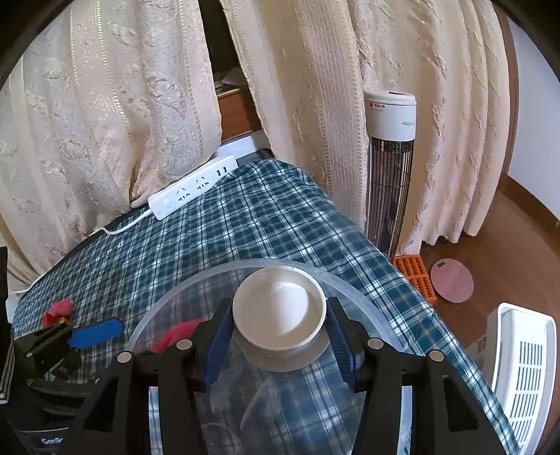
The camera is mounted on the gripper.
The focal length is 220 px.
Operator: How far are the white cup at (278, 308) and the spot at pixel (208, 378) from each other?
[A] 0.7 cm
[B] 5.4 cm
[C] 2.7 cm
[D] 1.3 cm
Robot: B
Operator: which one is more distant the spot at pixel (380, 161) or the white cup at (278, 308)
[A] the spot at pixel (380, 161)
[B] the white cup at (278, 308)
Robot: A
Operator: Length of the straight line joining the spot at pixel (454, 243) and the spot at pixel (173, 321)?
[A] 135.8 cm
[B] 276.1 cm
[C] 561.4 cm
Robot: A
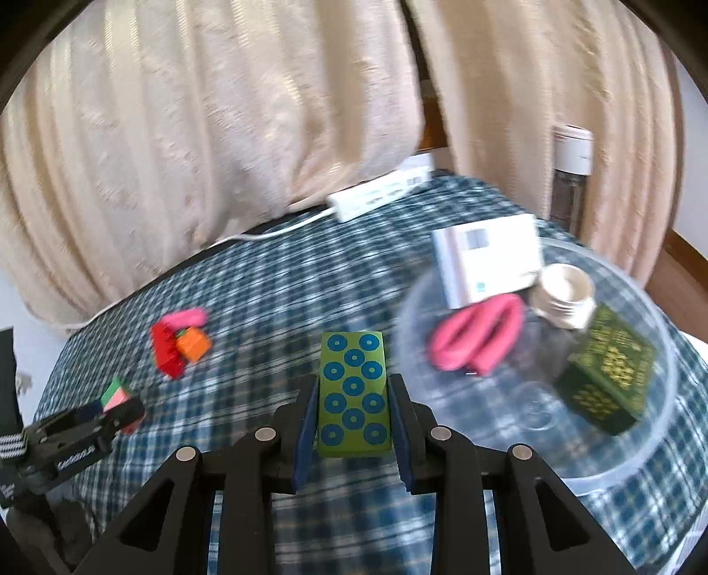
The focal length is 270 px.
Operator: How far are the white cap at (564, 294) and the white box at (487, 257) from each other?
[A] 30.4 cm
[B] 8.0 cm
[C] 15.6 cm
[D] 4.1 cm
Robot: B
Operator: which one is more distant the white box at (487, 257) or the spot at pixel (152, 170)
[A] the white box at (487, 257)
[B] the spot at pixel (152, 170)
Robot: B
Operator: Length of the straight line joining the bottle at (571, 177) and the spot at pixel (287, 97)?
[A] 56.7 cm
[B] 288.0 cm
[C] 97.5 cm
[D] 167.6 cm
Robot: A
